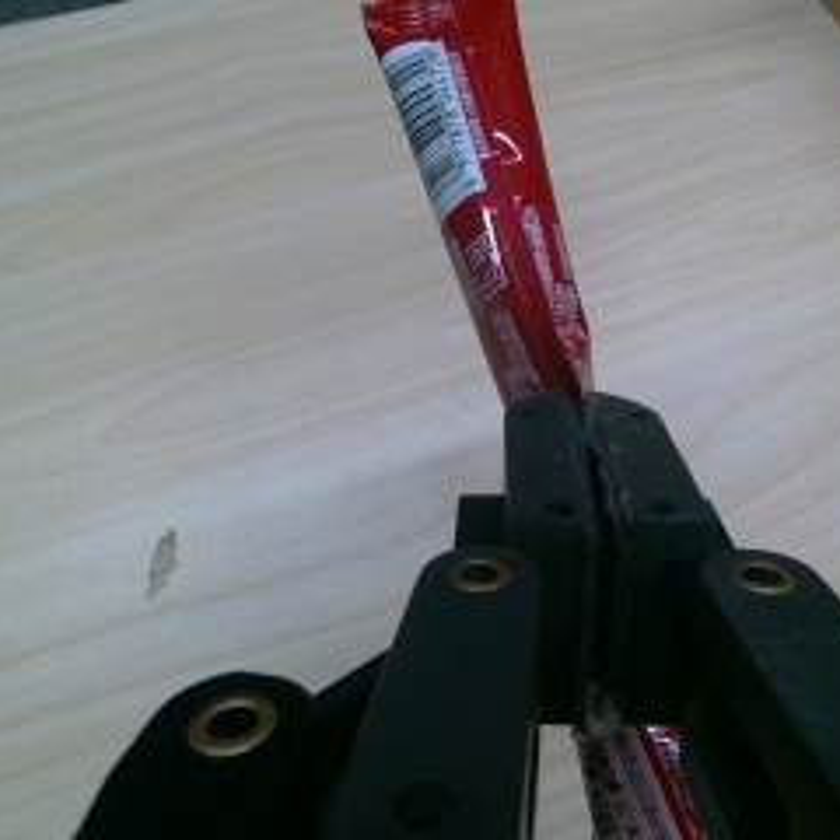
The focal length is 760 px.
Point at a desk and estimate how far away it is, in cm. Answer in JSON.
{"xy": [33, 348], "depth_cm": 21.1}
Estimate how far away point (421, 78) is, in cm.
11.5
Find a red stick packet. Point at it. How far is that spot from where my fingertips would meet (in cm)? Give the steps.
Where the fingertips would meet: at (575, 470), depth ≈ 11.4 cm
Red stick packet: at (495, 211), depth ≈ 11.6 cm
Forward = object depth − fingertip depth = 11.6 − 11.4 = 0.2 cm
Right of the fingertips ≈ -1.2 cm
Down from the fingertips ≈ -3.9 cm
Straight-line distance = √(forward² + right² + down²) = √(0.2² + (-1.2)² + (-3.9)²) = 4.1 cm
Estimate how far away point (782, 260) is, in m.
0.233
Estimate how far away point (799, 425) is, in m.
0.207
